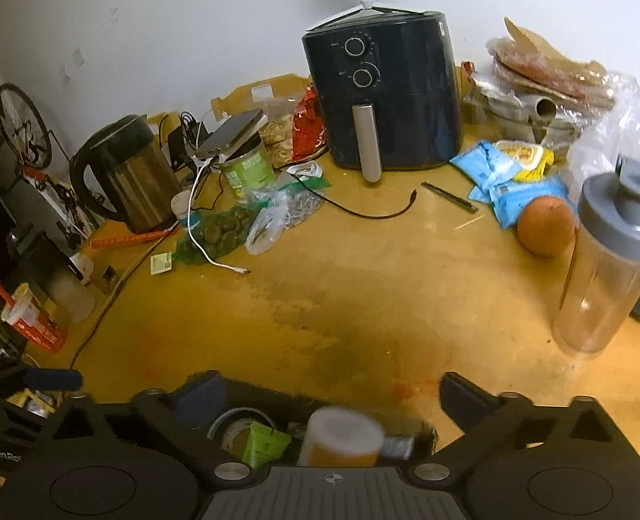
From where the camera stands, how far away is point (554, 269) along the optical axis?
35.8cm

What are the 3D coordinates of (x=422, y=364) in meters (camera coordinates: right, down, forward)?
(0.104, 0.105, 0.326)

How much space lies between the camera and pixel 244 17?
33.12 inches

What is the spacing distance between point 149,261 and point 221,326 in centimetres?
29.8

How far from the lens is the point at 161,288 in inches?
21.62

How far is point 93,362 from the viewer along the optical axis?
0.464 metres

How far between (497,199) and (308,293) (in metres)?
0.306

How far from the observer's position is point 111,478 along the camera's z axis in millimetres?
44

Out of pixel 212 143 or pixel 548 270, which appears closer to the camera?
pixel 548 270

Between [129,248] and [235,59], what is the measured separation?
0.691m

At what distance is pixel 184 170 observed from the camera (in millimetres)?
951

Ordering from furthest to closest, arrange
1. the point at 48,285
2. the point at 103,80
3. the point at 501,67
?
the point at 103,80
the point at 48,285
the point at 501,67

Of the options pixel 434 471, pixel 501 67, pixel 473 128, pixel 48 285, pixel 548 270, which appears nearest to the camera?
pixel 434 471

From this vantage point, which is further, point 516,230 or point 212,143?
point 212,143

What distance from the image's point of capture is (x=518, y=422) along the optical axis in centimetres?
6.8

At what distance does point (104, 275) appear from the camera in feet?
1.832

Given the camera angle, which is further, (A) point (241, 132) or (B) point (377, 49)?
(A) point (241, 132)

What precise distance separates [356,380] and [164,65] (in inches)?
50.62

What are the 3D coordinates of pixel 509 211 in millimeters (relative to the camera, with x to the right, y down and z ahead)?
(263, -73, 424)

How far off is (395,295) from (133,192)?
1.918 ft

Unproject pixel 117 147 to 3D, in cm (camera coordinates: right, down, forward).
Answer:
(-41.6, -24.1, 58.7)

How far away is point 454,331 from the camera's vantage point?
0.342m

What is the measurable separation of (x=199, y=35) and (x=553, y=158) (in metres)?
1.097
